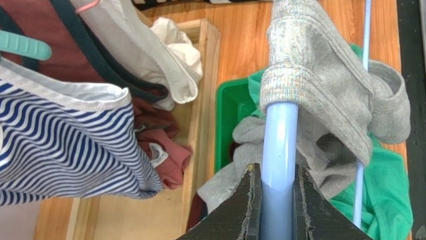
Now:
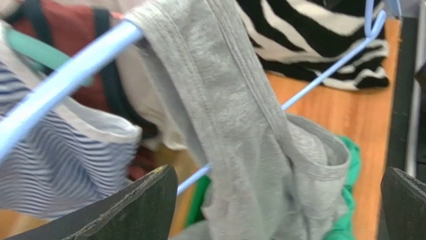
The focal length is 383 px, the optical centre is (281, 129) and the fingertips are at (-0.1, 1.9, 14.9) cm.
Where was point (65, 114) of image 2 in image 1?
[46, 94]
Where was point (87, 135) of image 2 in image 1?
[78, 109]
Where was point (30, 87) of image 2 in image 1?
out of view
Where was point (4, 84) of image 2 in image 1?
out of view
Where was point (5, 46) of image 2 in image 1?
out of view
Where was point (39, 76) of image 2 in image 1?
[1, 63]
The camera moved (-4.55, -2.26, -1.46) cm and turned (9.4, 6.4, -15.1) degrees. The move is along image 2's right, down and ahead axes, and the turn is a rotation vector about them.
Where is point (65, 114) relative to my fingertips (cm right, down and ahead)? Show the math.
Match in image 1: (46, 94)
Lens distortion: small
Without the rotation = (46, 94) rotated by (-9.4, -6.4, 15.1) degrees = (-2, 86)
Parallax in x = -2 - 65 = -67 px
Pixels from centre = -2 - 281 = -283 px
Depth = (focal length · move right - pixels from centre · move ahead) / parallax = (383 · (-4.55) - (-283) · (-1.46)) / (-67) = (-1742.65 - 413.18) / (-67) = -2155.83 / (-67) = 32.2 cm
Right of the camera = (x - centre x) · depth / focal length = (65 - 281) · 32.2 / 383 = -18.2 cm
Down from the camera = (y - centre y) · depth / focal length = (114 - 129) · 32.2 / 383 = -1.3 cm
From the fingertips = (right, down, depth) - fingertips = (-18.2, -1.3, 32.2) - (-0.1, 1.9, 14.9) = (-18.1, -3.2, 17.3) cm
If I closed now, would that point be between the fingertips? no
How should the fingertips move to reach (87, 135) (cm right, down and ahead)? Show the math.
Match in image 1: (78, 109)
Lens distortion: small
Without the rotation = (78, 109) rotated by (-9.4, -6.4, 15.1) degrees = (26, 111)
Parallax in x = 26 - 87 = -61 px
Pixels from centre = 26 - 281 = -255 px
Depth = (focal length · move right - pixels from centre · move ahead) / parallax = (383 · (-4.55) - (-255) · (-1.46)) / (-61) = (-1742.65 - 372.3) / (-61) = -2114.95 / (-61) = 34.7 cm
Right of the camera = (x - centre x) · depth / focal length = (87 - 281) · 34.7 / 383 = -17.6 cm
Down from the camera = (y - centre y) · depth / focal length = (135 - 129) · 34.7 / 383 = 0.5 cm
From the fingertips = (right, down, depth) - fingertips = (-17.6, 0.5, 34.7) - (-0.1, 1.9, 14.9) = (-17.5, -1.4, 19.8) cm
If I closed now, would that point be between the fingertips? no
